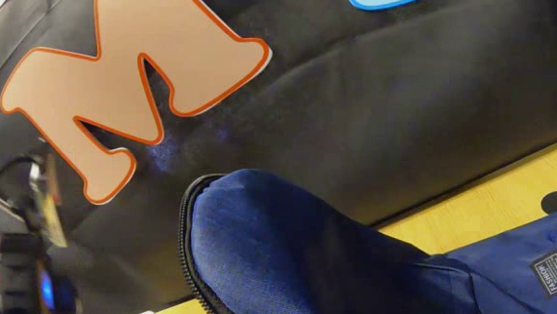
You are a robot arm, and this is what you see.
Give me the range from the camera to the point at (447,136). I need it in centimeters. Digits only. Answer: 35.4
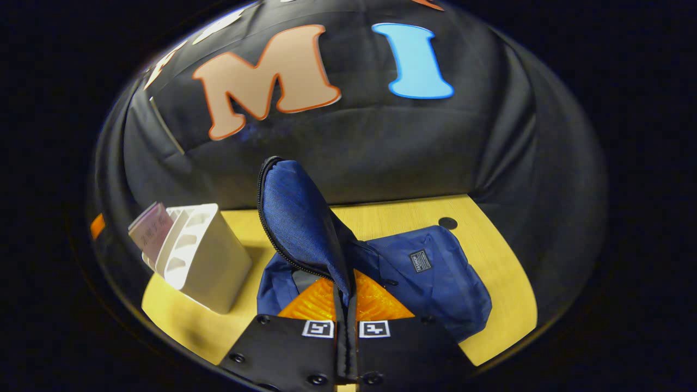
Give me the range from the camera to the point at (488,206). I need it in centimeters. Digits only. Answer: 41.1
